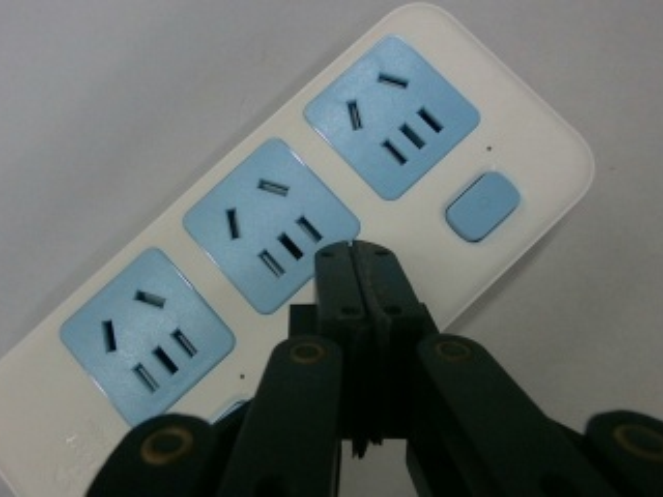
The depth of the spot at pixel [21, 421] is 10.9 centimetres.
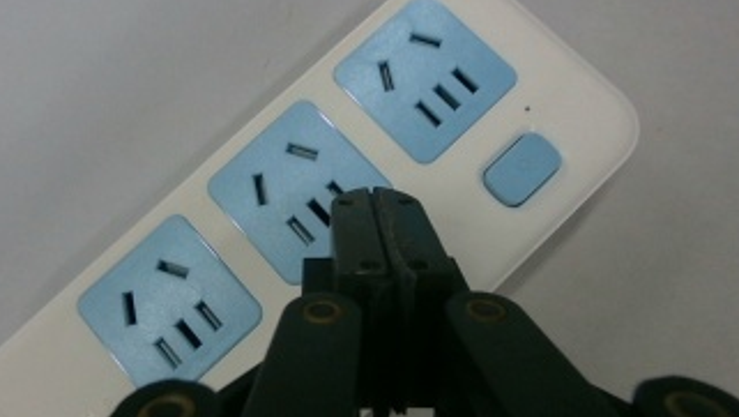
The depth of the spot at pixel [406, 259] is 7.8 centimetres.
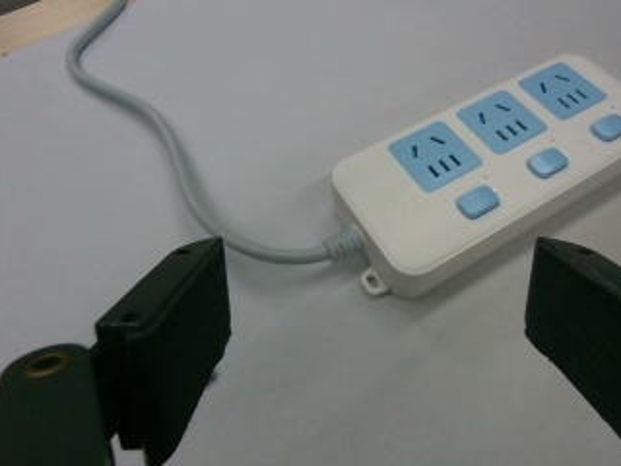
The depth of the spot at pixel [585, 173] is 18.9 centimetres.
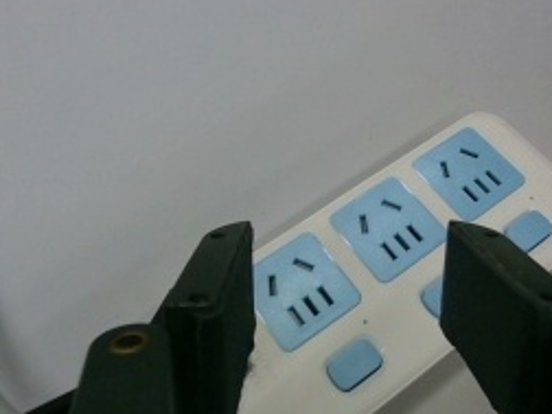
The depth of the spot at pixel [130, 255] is 21.6 centimetres.
